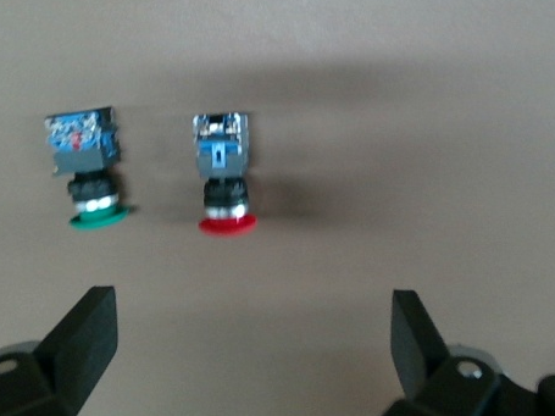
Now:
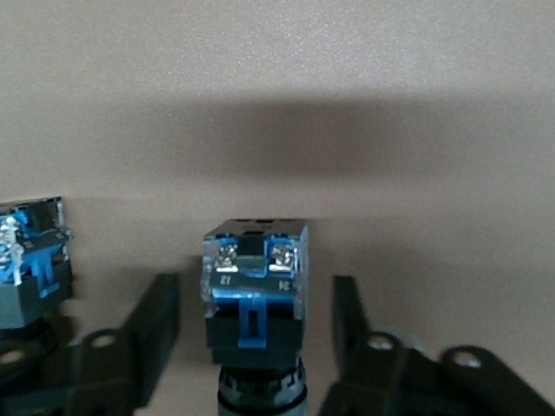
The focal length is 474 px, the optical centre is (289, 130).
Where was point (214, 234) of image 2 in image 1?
[198, 116]
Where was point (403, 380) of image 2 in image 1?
on the gripper
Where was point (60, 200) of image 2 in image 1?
[111, 108]
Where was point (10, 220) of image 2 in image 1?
[92, 115]
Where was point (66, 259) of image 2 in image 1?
[116, 139]
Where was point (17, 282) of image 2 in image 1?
[98, 147]
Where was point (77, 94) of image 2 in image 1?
[117, 49]
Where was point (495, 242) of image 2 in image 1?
[344, 119]
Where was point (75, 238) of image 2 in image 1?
[121, 128]
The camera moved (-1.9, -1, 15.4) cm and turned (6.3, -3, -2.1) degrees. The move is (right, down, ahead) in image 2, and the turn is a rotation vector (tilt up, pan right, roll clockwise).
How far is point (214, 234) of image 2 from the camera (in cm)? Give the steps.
Same point in image 1: (198, 116)
Lens distortion: small
Corrected for the turn = (198, 116) rotated by (-6.3, 3, 2.1) degrees = (223, 165)
Disparity in y = 165 - 234 = -69 px
Pixels from centre = 165 - 130 = 35 px
Depth = (focal length * move down - pixels from centre * move ahead) / disparity = (474 * (-1) - 35 * 15.4) / (-69) = (-474 - 539) / (-69) = -1013 / (-69) = 14.7 cm
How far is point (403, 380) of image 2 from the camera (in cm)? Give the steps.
Same point in image 1: it moves with the camera, so can't triangulate
Depth: about 10.3 cm
